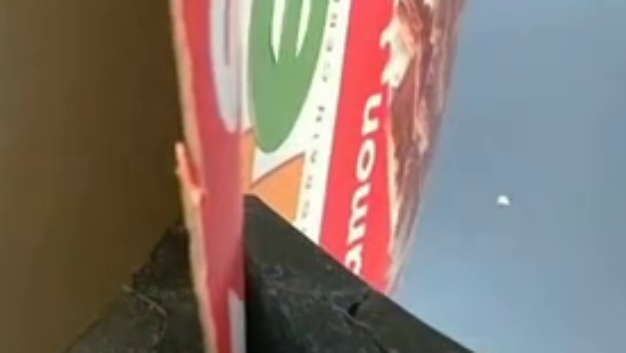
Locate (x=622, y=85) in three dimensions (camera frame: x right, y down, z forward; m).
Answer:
(0.148, -0.046, 0.391)

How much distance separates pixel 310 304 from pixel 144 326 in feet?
0.053

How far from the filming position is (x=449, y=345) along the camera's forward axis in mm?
67

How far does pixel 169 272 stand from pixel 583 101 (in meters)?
0.357

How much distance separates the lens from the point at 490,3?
0.422 meters

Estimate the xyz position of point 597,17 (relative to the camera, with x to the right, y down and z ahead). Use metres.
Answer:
(0.141, -0.082, 0.399)

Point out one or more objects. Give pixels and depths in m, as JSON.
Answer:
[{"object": "box", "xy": [315, 3], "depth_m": 0.094}]

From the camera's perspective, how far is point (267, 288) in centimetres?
7.6

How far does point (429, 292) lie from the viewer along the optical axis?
414 millimetres

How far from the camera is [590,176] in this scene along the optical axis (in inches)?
15.41

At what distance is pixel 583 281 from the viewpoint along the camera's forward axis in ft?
1.271

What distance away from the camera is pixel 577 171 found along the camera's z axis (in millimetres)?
394

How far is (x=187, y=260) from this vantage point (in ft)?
0.256
